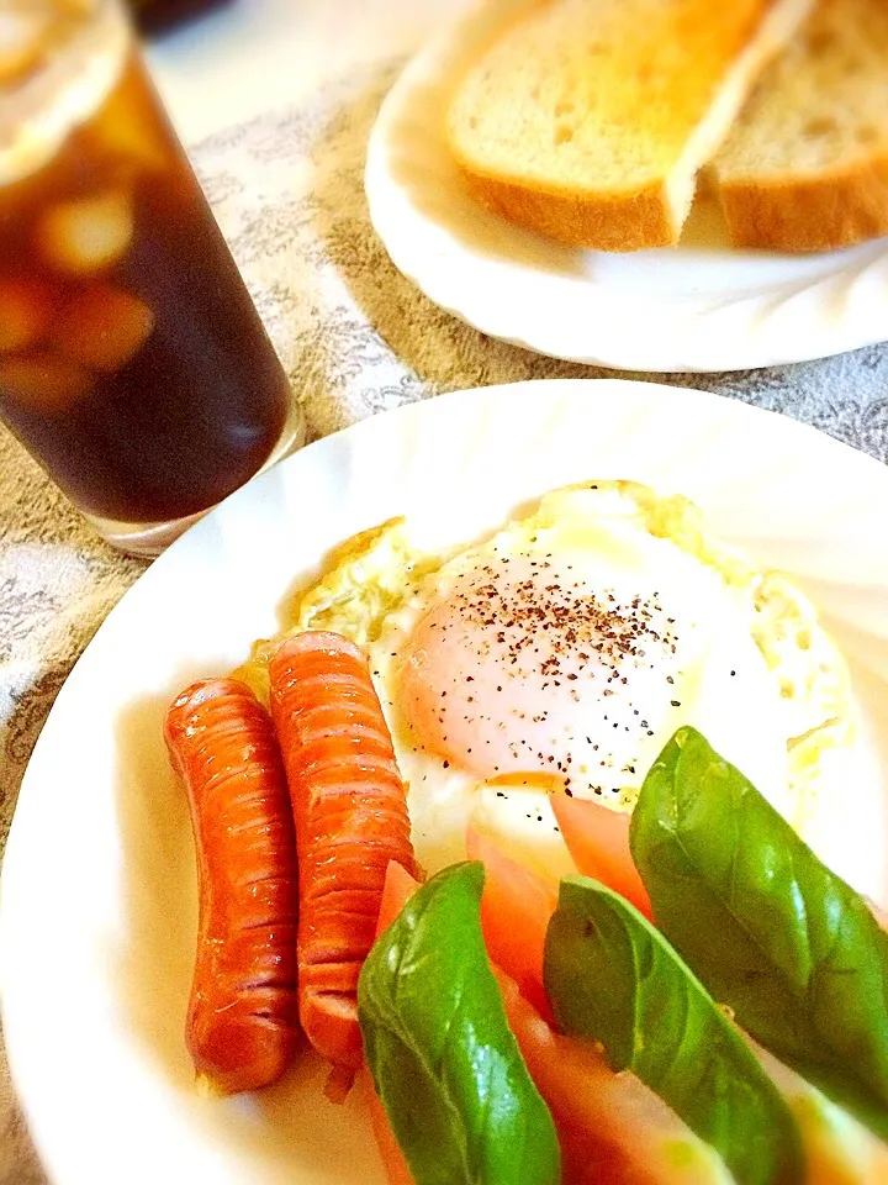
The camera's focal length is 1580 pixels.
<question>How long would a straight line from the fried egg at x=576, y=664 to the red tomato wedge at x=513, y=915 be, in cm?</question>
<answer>around 6.5 cm</answer>
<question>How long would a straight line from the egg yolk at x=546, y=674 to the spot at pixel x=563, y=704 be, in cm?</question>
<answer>around 0.8 cm</answer>
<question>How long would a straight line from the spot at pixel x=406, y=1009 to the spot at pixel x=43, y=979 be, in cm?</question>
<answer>around 9.3 cm</answer>
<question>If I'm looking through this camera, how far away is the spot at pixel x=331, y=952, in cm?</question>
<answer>around 30.2 cm</answer>
